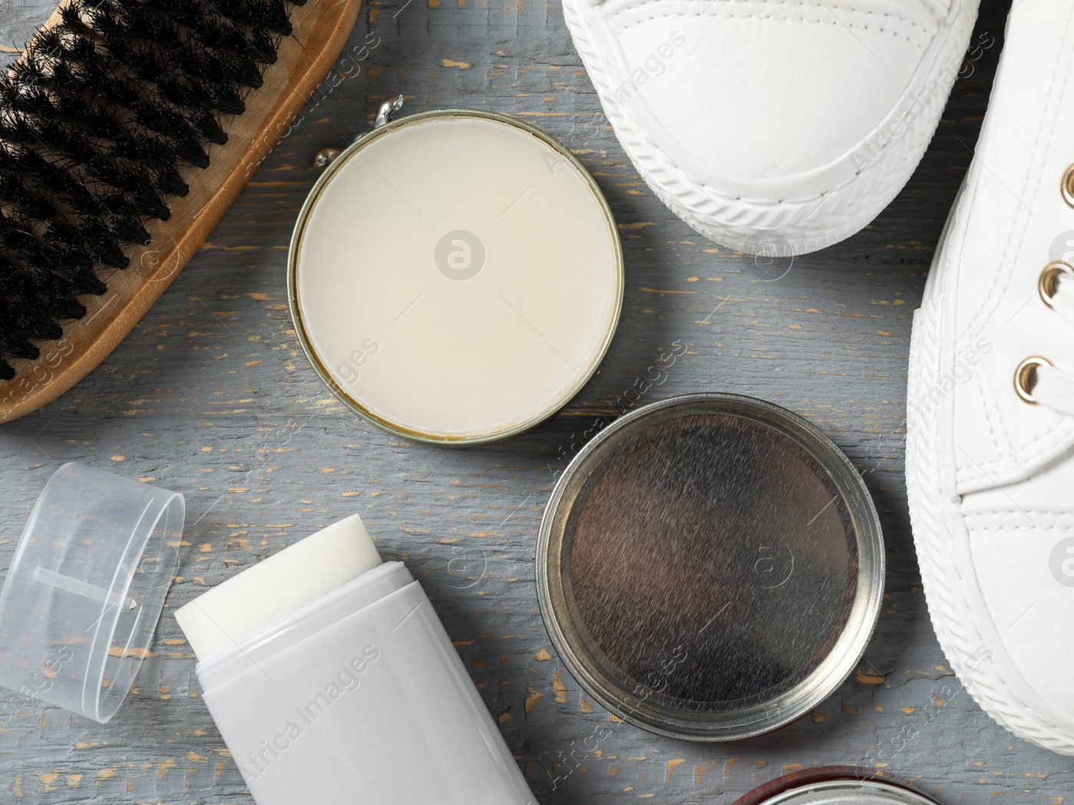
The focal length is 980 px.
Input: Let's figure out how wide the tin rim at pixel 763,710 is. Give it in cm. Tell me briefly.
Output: Close to 7.6 cm.
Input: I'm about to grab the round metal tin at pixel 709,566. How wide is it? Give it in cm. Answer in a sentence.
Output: It's about 7.6 cm across.
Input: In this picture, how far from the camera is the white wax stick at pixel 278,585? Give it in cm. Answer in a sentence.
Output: The depth is 19.9 cm.
